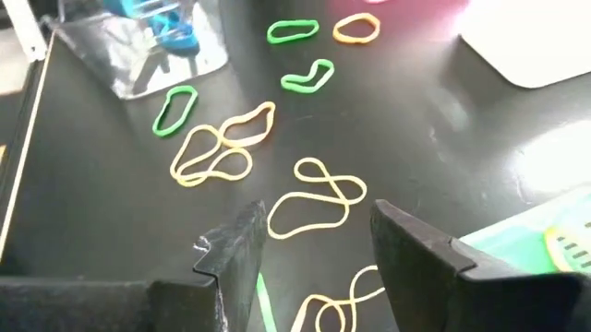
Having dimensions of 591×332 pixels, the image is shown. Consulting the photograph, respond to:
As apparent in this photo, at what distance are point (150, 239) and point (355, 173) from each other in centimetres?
19.2

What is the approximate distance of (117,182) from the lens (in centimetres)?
29.5

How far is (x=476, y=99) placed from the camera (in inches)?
12.68

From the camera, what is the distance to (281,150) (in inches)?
11.89

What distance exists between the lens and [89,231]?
268 millimetres

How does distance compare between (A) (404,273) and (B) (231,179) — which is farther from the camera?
(B) (231,179)

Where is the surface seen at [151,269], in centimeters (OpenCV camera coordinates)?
(-11.7, 8.7, 24.4)

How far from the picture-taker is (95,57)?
0.997 ft

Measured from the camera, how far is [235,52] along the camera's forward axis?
0.396 metres

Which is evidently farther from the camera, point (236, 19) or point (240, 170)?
point (236, 19)

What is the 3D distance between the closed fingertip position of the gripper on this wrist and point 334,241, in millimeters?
147

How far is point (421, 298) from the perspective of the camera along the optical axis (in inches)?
2.86

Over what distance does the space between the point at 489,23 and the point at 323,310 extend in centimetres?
41.4

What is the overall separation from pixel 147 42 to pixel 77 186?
16.3cm

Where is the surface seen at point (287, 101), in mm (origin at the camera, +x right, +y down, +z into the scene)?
(-7, -70, 338)

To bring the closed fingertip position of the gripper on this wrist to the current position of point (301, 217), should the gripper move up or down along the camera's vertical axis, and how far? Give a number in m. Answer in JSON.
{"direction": "down", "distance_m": 0.028}

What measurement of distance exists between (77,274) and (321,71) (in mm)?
317

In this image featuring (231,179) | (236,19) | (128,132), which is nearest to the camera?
(231,179)

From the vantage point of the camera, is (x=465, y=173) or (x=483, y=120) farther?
(x=483, y=120)

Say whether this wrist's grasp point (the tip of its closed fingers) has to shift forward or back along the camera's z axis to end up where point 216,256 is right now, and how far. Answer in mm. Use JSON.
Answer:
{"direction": "back", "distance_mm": 44}

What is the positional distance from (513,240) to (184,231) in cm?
26.1

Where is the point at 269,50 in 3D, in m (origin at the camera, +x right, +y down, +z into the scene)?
(-0.033, -0.149, 0.393)

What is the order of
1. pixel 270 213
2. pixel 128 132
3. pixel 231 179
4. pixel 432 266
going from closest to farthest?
pixel 432 266, pixel 270 213, pixel 231 179, pixel 128 132

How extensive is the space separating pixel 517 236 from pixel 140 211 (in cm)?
31.0

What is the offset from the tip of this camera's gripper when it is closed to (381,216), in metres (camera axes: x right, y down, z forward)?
(0.016, -0.002, -0.017)

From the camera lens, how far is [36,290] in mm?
33

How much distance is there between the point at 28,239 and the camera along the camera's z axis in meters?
0.268
